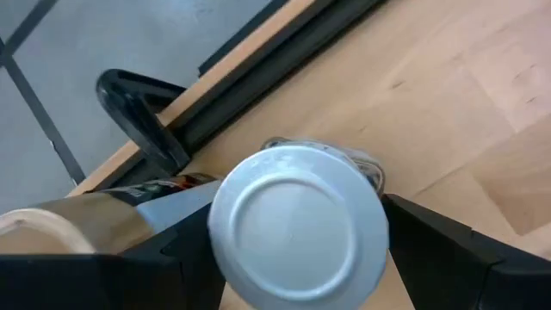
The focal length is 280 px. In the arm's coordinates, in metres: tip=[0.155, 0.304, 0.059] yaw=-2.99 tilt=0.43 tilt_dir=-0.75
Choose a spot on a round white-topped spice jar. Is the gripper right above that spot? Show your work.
Round white-topped spice jar: pixel (296, 228)
Spot straight below the gripper: (303, 206)
Error right in the picture: about 0.004 m
Error up in the picture: about 0.000 m
Picture right, in the arm's axes = (cos(yaw), sin(yaw)) = (cos(-2.99), sin(-2.99)) = (-0.989, -0.151)
Picture up, in the arm's axes = (-sin(yaw), cos(yaw)) = (0.151, -0.989)
Move = error right * picture right + error up * picture up = 0.004 * (-0.989, -0.151) + 0.000 * (0.151, -0.989) = (-0.004, -0.001) m
Goal = tip + move = (0.155, 0.304) + (-0.004, -0.001) = (0.151, 0.303) m
Length of the move = sqrt((-0.004)^2 + (-0.001)^2) = 0.004 m
Lined up (within 0.02 m)? 0.004 < 0.02, so yes
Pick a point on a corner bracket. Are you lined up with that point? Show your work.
Corner bracket: pixel (141, 120)
Spot straight below the gripper: (303, 206)
Error right in the picture: about -0.104 m
Error up in the picture: about 0.041 m
Picture right, in the arm's axes = (cos(yaw), sin(yaw)) = (cos(-2.99), sin(-2.99)) = (-0.989, -0.151)
Picture up, in the arm's axes = (-sin(yaw), cos(yaw)) = (0.151, -0.989)
Move = error right * picture right + error up * picture up = -0.104 * (-0.989, -0.151) + 0.041 * (0.151, -0.989) = (0.109, -0.025) m
Goal = tip + move = (0.155, 0.304) + (0.109, -0.025) = (0.264, 0.279) m
Length of the move = sqrt(0.109^2 + (-0.025)^2) = 0.112 m
Lined up (within 0.02 m)? 0.112 >= 0.02, so no
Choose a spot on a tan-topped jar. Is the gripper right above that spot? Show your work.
Tan-topped jar: pixel (47, 232)
Spot straight below the gripper: (303, 206)
Error right in the picture: about -0.067 m
Error up in the picture: about -0.002 m
Picture right, in the arm's axes = (cos(yaw), sin(yaw)) = (cos(-2.99), sin(-2.99)) = (-0.989, -0.151)
Picture up, in the arm's axes = (-sin(yaw), cos(yaw)) = (0.151, -0.989)
Move = error right * picture right + error up * picture up = -0.067 * (-0.989, -0.151) + (-0.002) * (0.151, -0.989) = (0.066, 0.012) m
Goal = tip + move = (0.155, 0.304) + (0.066, 0.012) = (0.221, 0.316) m
Length of the move = sqrt(0.066^2 + 0.012^2) = 0.067 m
Lined up (within 0.02 m)? 0.067 >= 0.02, so no
